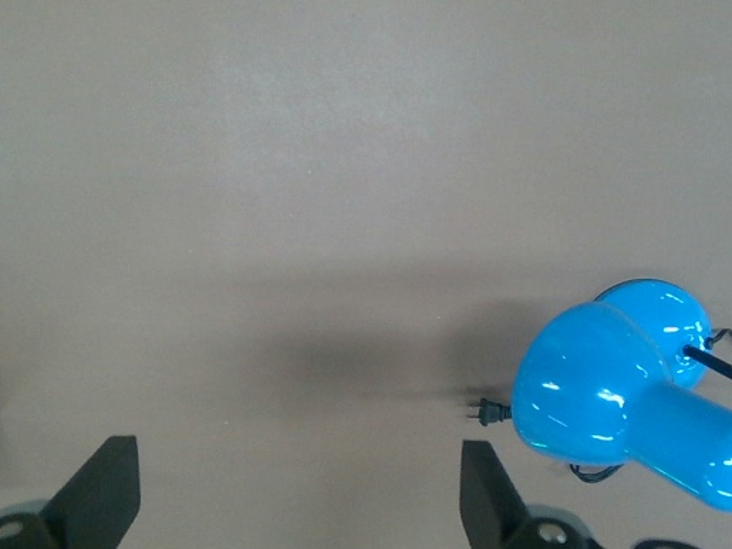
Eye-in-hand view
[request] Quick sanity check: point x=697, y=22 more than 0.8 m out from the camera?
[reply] no
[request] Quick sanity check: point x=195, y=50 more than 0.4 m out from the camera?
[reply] yes
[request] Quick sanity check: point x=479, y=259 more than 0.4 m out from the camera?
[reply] yes
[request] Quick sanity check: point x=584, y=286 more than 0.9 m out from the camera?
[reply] no
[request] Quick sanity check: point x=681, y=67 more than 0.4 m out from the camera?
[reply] yes
